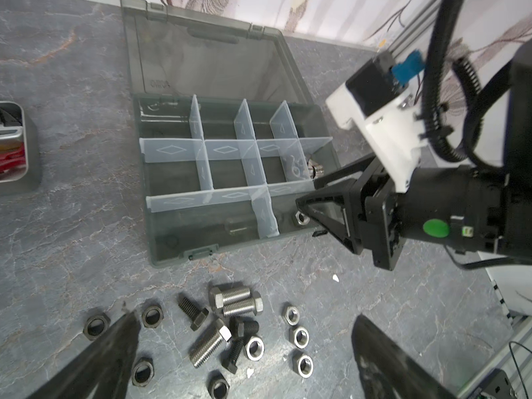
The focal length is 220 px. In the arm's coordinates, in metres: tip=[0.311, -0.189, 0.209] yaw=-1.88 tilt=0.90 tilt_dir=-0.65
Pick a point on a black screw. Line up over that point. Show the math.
Black screw: pixel (197, 315)
Going straight down, the gripper lands at: (180, 301)
Error right in the image ≈ 0.018 m
Error up in the image ≈ -0.014 m
Image right, in the arm's axes = (cos(yaw), sin(yaw)) = (cos(-1.88), sin(-1.88)) = (-0.304, -0.953)
Image up, in the arm's axes = (-sin(yaw), cos(yaw)) = (0.953, -0.304)
Move = error right * image right + error up * image up = 0.018 * (-0.304, -0.953) + (-0.014) * (0.953, -0.304) = (-0.019, -0.013) m
Target = tip + move = (0.311, -0.189) + (-0.019, -0.013) = (0.292, -0.202) m
Distance to move = sqrt((-0.019)^2 + (-0.013)^2) = 0.023 m
Lined up to begin with (within 0.02 m)? 0.023 >= 0.02, so no
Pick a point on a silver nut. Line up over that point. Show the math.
Silver nut: pixel (299, 334)
Going straight down, the gripper lands at: (180, 301)
Error right in the image ≈ 0.163 m
Error up in the image ≈ -0.043 m
Image right, in the arm's axes = (cos(yaw), sin(yaw)) = (cos(-1.88), sin(-1.88)) = (-0.304, -0.953)
Image up, in the arm's axes = (-sin(yaw), cos(yaw)) = (0.953, -0.304)
Move = error right * image right + error up * image up = 0.163 * (-0.304, -0.953) + (-0.043) * (0.953, -0.304) = (-0.091, -0.142) m
Target = tip + move = (0.311, -0.189) + (-0.091, -0.142) = (0.220, -0.331) m
Distance to move = sqrt((-0.091)^2 + (-0.142)^2) = 0.169 m
Lined up to begin with (within 0.02 m)? 0.169 >= 0.02, so no
